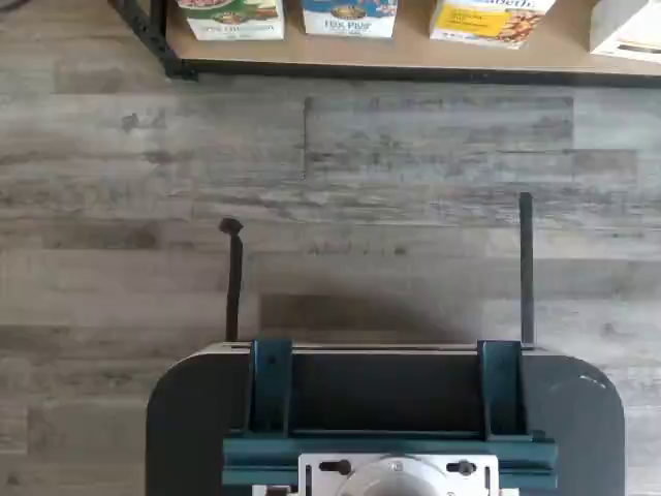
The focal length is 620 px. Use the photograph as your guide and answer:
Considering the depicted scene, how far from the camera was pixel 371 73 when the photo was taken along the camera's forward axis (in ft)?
3.124

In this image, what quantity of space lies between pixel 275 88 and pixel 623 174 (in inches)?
22.11

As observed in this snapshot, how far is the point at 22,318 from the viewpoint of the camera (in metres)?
1.001

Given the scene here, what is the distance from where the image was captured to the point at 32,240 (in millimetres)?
1001

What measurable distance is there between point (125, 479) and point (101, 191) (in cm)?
45.9

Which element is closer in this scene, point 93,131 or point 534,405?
point 534,405

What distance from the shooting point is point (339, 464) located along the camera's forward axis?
59.2 cm

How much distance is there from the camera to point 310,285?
3.236 ft

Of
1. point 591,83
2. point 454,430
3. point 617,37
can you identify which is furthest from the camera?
point 591,83

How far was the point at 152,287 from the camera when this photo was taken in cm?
99.5

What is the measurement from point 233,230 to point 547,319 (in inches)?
20.20

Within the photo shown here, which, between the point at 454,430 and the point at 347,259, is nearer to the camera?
the point at 454,430

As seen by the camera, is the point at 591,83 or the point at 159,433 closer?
the point at 159,433

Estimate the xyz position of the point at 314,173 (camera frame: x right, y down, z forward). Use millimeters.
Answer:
(-39, -137, 987)

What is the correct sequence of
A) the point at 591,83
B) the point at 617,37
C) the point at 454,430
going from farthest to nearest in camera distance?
the point at 591,83 > the point at 617,37 > the point at 454,430

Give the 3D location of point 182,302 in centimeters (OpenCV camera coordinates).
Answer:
(-25.0, 6.8, 99.4)

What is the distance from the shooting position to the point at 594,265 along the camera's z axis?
0.976m

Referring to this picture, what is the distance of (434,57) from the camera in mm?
912

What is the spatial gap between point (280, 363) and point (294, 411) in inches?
2.32

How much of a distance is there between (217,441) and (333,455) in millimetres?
139

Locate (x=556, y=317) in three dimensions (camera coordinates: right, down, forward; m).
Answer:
(0.338, 0.091, 0.976)

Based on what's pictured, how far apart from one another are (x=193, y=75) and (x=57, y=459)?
2.114 ft

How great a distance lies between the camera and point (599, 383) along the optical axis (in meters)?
0.656
